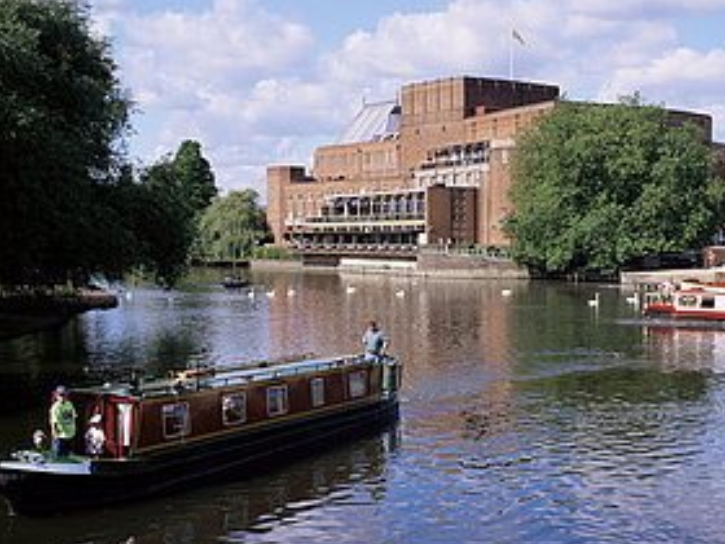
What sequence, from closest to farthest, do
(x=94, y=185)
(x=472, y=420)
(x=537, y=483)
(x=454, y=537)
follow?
1. (x=454, y=537)
2. (x=537, y=483)
3. (x=472, y=420)
4. (x=94, y=185)

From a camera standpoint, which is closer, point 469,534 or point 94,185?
point 469,534

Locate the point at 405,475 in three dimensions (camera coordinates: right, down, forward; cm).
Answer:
(100, 472, 2351)

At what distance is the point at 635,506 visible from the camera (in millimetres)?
19895

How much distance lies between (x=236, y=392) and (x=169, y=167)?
98.0ft

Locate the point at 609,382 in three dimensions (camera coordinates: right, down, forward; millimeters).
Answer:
(9228, 4104, 37101)

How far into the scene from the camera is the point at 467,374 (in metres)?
39.7

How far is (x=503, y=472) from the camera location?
75.9ft

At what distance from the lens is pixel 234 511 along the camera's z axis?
2077cm

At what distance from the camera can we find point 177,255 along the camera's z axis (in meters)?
49.2

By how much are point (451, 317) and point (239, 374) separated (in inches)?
1643

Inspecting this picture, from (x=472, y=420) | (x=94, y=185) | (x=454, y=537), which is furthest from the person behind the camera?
(x=94, y=185)

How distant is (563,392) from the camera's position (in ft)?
114

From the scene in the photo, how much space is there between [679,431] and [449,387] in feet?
35.0

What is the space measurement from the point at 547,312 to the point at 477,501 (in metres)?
49.5

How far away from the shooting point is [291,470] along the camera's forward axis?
80.3ft

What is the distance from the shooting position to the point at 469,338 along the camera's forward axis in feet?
174

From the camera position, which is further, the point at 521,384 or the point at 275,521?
the point at 521,384

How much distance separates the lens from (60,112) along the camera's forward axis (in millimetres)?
41124

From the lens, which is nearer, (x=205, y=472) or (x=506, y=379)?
(x=205, y=472)

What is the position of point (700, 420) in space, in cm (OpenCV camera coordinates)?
(998, 440, 2897)

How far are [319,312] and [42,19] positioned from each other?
34.8 m

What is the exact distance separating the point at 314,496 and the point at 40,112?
1790 cm
